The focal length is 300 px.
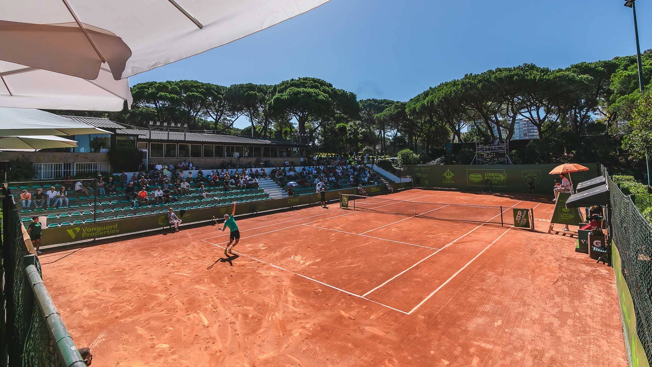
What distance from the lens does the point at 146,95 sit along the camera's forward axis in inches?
1850

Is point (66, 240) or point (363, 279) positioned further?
point (66, 240)

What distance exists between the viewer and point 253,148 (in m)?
35.8

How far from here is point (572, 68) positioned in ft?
129

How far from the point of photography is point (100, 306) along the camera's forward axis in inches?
314

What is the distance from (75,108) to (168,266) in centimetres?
749

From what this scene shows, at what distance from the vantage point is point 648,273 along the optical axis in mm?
4480

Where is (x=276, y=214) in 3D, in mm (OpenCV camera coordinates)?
(-3709, 2307, 22359)

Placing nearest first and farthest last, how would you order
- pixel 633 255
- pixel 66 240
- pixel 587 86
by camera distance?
pixel 633 255
pixel 66 240
pixel 587 86

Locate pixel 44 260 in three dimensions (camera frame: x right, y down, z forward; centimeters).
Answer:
(-1114, 305, 1180)

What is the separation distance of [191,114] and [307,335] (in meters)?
54.7

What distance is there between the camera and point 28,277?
2451 millimetres

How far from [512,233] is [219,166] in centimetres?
2669

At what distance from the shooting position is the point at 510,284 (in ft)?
29.2

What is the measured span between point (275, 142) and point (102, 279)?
1140 inches

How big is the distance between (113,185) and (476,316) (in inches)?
860

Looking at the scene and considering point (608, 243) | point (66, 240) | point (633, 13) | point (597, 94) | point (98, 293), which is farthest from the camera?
point (597, 94)

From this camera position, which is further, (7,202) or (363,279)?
(363,279)

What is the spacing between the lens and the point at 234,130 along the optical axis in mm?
59188

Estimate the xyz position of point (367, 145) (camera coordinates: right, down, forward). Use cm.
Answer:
(967, -865, 6869)

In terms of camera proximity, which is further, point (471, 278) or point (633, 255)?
point (471, 278)

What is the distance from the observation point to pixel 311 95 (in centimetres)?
4300

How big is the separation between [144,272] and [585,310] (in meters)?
13.1
